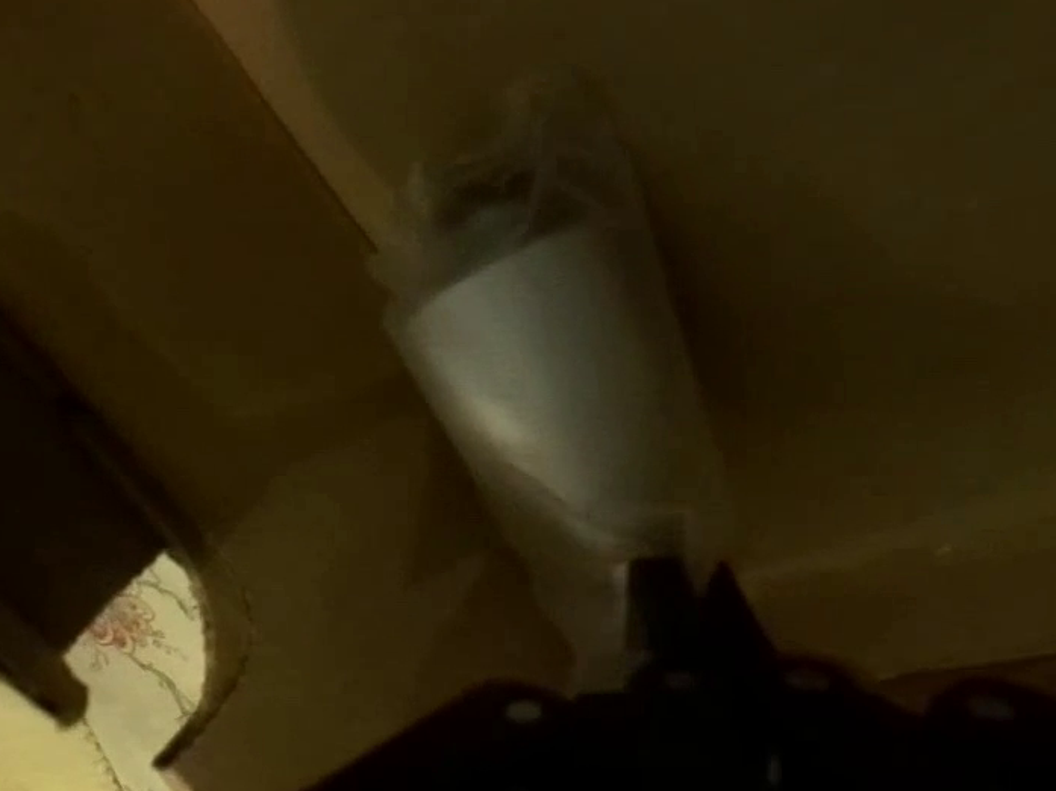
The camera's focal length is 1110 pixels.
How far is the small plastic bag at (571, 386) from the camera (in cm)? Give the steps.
Real span: about 3.9 cm
Edges: (458, 448), (679, 328)
Span in pixels = sqrt((679 - 458)^2 + (448 - 328)^2) = 251 px
Depth = focal length * real span / span in pixels = 1110 * 3.9 / 251 = 17.2 cm
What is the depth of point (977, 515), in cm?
18.6
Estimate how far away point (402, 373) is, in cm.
20.5
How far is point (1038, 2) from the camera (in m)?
0.139
